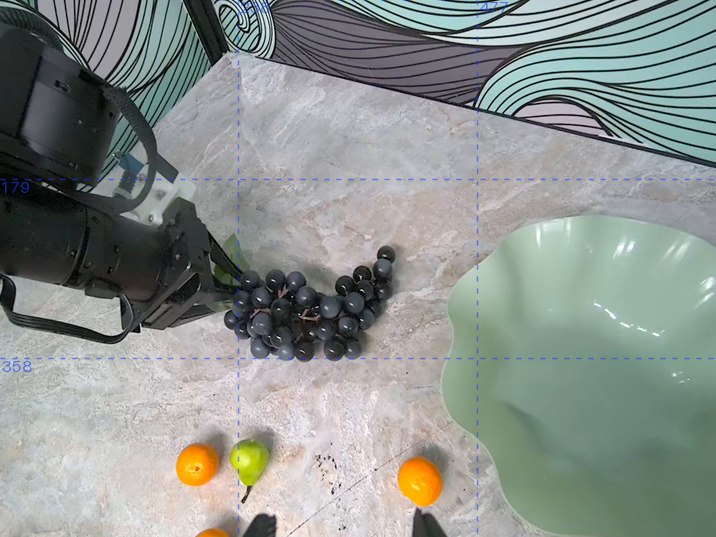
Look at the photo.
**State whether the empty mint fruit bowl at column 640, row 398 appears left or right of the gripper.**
right

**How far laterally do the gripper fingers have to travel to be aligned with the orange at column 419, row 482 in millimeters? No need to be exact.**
right 59 mm

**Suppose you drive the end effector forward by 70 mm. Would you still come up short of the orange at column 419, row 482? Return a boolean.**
true

